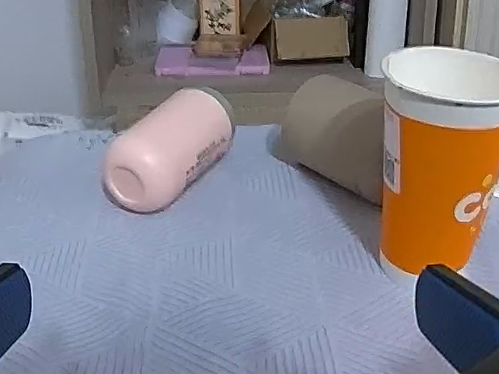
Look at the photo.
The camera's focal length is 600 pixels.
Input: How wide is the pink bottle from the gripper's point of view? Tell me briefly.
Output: Roughly 5.9 cm.
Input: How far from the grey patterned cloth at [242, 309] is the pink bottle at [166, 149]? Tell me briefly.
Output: Just about 13.2 cm.
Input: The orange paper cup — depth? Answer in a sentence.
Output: Its depth is about 29.0 cm.
